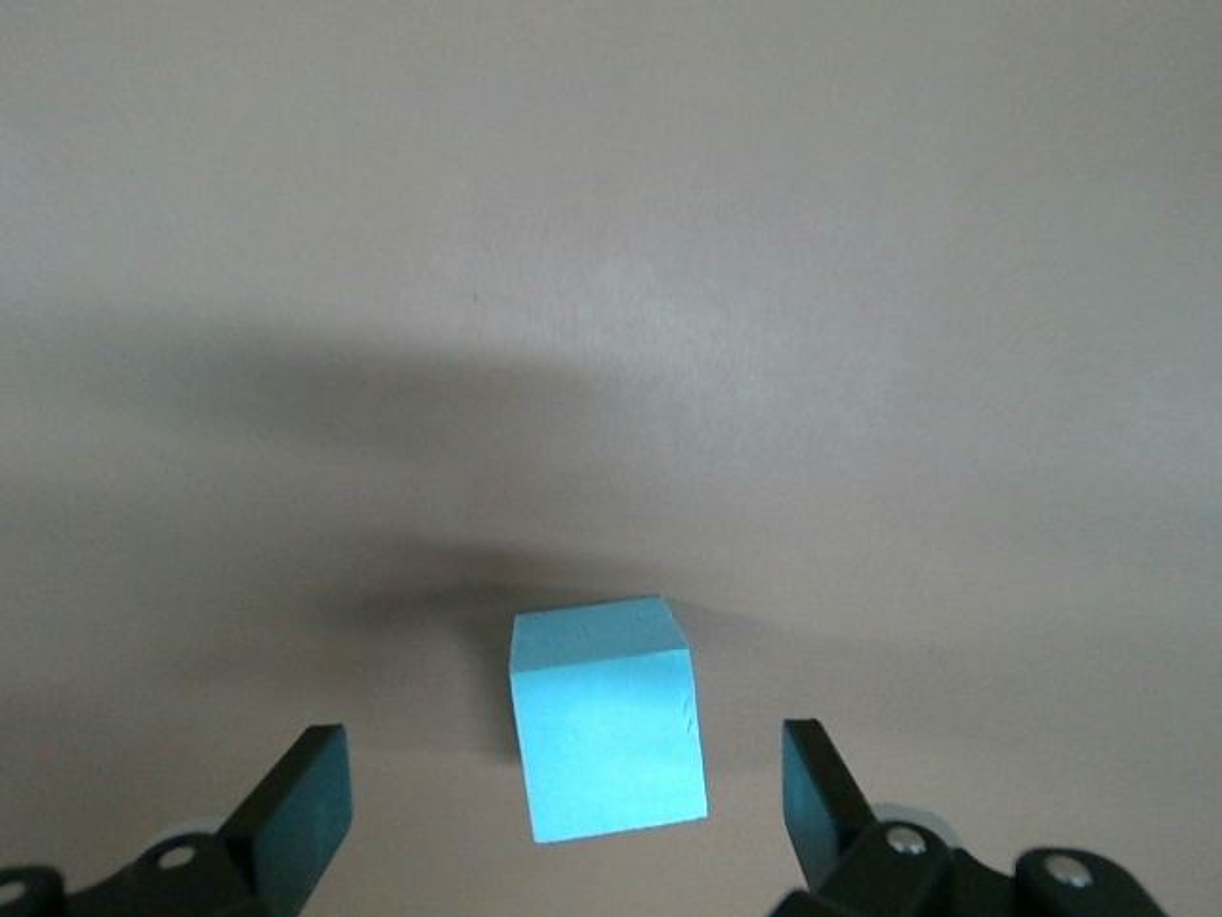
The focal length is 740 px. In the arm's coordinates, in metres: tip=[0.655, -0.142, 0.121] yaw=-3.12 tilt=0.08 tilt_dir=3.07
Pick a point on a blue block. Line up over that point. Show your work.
Blue block: pixel (600, 673)
Where the gripper would land: (559, 574)
Error right in the picture ≈ 0.013 m
Error up in the picture ≈ -0.016 m
Picture right, in the arm's axes = (cos(yaw), sin(yaw)) = (cos(-3.12), sin(-3.12)) = (-1.000, -0.022)
Picture up, in the arm's axes = (-sin(yaw), cos(yaw)) = (0.022, -1.000)
Move = error right · picture right + error up · picture up = 0.013 · (-1.000, -0.022) + (-0.016) · (0.022, -1.000) = (-0.013, 0.016) m
Target = tip + move = (0.655, -0.142) + (-0.013, 0.016) = (0.642, -0.126) m
Length of the move = √((-0.013)² + 0.016²) = 0.021 m
Lined up before moving (within 0.02 m)? 0.021 ≥ 0.02, so no
